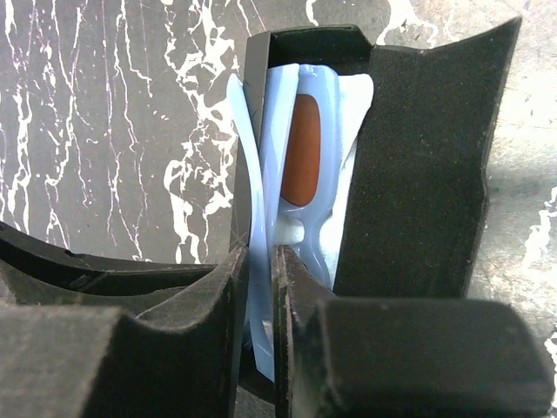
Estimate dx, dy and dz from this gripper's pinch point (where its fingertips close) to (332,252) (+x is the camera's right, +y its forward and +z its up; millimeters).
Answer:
(32, 6, -1)

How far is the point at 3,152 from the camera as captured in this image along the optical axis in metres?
0.319

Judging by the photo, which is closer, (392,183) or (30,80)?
(392,183)

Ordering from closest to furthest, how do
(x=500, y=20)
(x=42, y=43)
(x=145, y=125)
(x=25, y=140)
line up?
(x=500, y=20) → (x=145, y=125) → (x=42, y=43) → (x=25, y=140)

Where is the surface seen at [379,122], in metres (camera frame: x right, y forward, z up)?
(0.042, 0.143, 0.038)

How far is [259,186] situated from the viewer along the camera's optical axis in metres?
0.143

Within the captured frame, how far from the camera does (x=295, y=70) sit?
13.6cm

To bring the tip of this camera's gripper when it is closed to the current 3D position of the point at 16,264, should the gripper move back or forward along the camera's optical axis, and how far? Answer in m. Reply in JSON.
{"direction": "back", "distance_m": 0.033}

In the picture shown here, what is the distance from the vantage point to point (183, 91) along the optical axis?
0.203 m

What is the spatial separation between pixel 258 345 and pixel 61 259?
0.088 meters

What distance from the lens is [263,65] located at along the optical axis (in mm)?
139

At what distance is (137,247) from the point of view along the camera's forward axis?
23.9 cm

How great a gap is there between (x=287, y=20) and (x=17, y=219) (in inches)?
12.20

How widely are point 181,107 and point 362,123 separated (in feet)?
0.375

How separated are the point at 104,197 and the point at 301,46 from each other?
183 millimetres

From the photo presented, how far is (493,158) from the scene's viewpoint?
5.15 inches

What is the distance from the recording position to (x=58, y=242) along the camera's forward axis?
0.288 meters

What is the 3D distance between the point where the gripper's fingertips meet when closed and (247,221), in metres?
0.014

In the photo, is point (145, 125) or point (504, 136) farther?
point (145, 125)

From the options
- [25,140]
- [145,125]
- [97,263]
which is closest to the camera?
[97,263]

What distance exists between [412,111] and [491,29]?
3.9 centimetres

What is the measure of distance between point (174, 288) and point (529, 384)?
0.145 meters

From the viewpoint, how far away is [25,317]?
0.109 feet

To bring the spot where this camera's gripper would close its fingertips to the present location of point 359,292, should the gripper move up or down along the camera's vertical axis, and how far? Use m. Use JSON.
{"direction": "down", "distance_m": 0.019}

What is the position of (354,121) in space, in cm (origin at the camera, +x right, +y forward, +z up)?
(3.2, 14.4, 3.8)

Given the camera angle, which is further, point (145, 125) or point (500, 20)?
point (145, 125)

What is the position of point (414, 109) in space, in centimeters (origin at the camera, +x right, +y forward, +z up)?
(5.5, 13.8, 4.2)
